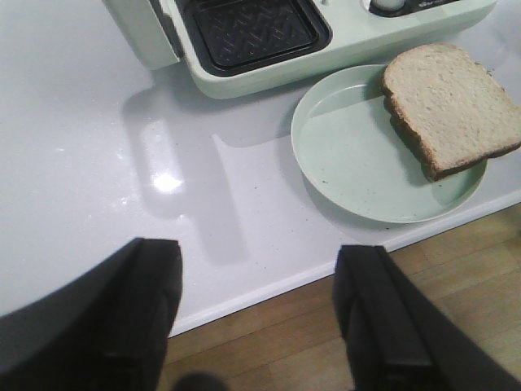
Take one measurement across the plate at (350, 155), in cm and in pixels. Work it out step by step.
Actual size: about 18.0 cm
Edges: (310, 88), (444, 215)
Size in the image = sqrt((444 - 310)^2 + (215 - 88)^2) = 185 px
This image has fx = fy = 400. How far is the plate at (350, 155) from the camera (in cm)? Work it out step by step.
Depth = focal length * actual size / size in the image = 400 * 18.0 / 185 = 38.9 cm
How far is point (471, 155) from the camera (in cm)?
35.8
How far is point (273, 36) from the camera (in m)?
0.412
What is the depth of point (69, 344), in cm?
7.0
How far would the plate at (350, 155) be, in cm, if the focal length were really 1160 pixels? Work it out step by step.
Depth = focal length * actual size / size in the image = 1160 * 18.0 / 185 = 112.9 cm
